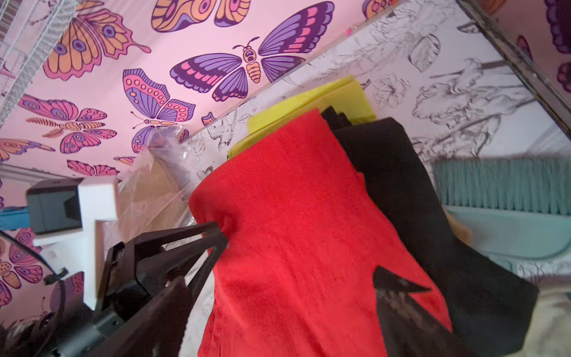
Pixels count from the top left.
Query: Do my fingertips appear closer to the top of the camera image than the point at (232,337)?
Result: yes
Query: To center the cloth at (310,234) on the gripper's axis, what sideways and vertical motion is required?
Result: right: 2.8 cm / down: 5.1 cm
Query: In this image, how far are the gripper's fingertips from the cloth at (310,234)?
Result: 10.8 cm
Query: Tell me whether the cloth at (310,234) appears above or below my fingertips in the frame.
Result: above
